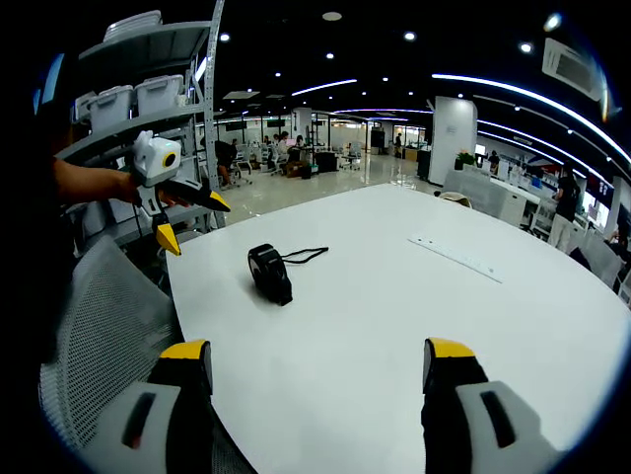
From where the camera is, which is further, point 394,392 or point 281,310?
point 281,310

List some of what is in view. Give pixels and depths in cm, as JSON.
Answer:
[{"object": "tape measure", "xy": [269, 273], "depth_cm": 33.3}]

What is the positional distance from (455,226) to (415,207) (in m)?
0.201

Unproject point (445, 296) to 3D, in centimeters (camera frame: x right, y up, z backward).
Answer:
(24.6, -10.3, -34.5)

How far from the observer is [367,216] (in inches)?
27.41

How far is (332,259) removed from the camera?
0.470 metres

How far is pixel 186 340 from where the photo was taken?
0.857 ft

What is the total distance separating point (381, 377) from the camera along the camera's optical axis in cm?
22.3

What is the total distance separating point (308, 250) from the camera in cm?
50.2

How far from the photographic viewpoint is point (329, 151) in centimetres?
537.0

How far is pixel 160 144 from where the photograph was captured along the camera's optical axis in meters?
0.215

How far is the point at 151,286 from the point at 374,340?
41.1cm

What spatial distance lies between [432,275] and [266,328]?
1.159 ft

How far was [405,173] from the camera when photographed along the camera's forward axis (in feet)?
16.469

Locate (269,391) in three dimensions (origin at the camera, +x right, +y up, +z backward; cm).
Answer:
(-6.2, -18.4, -20.7)

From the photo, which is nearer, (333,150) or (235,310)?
(235,310)

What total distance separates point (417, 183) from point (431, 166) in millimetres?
759

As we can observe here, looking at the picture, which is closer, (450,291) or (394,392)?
(394,392)
